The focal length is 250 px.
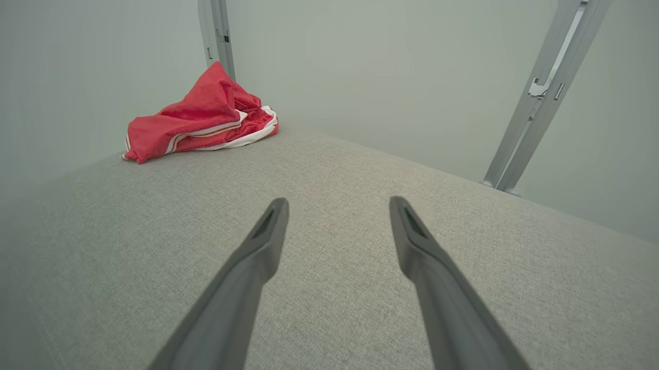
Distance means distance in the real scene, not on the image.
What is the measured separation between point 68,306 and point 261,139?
0.351m

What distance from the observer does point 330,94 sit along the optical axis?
82.5 cm

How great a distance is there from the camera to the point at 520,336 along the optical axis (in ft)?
0.648

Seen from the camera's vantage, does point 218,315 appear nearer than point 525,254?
Yes

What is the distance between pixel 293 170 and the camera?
0.387 m

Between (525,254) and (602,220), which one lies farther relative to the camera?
(602,220)

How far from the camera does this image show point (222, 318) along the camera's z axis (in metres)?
0.061

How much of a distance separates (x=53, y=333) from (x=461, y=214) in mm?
439

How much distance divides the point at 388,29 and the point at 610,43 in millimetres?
452

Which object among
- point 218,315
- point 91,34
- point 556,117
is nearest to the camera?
point 218,315

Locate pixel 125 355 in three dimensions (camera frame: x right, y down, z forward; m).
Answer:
(-0.161, 0.135, 0.189)

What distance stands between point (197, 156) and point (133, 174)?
93 millimetres

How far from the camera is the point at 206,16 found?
32.02 inches

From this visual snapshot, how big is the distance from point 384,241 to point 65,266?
33.5 cm

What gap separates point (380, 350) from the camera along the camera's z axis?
0.617 feet

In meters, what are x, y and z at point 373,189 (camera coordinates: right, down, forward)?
(0.060, 0.009, 0.358)

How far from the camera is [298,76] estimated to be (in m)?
0.863

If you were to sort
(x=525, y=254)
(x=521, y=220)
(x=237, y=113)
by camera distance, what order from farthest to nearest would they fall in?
(x=237, y=113), (x=521, y=220), (x=525, y=254)

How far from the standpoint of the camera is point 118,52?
0.646 metres

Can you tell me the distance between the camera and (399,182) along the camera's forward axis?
1.249ft

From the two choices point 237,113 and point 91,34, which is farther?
point 91,34

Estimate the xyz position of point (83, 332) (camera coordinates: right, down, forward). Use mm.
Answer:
(-210, 127, 203)

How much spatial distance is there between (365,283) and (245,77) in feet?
3.251
